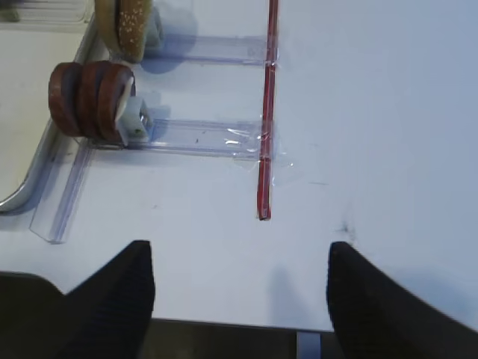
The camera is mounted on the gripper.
the meat patties near (89, 102) forward offset from the fingertips along the gripper's pointing direction: 0.194 metres.
end effector aim correction toward the meat patties near (89, 102): Left 0.119 metres, up 0.015 metres.
sideways offset of the long red strip near (267, 112) from fingertips: Right 0.027 metres.
